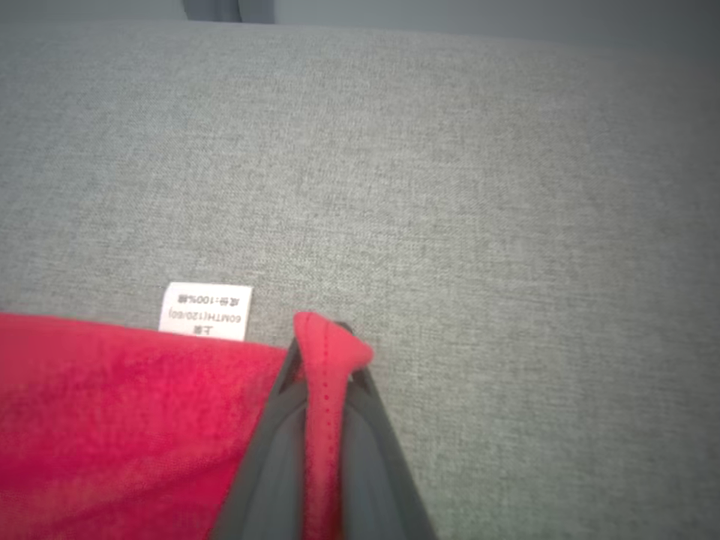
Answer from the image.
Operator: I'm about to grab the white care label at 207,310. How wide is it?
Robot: The estimated width of the white care label at 207,310 is 16 millimeters.
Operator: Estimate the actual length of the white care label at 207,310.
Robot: The estimate for the length of the white care label at 207,310 is 26 millimeters.
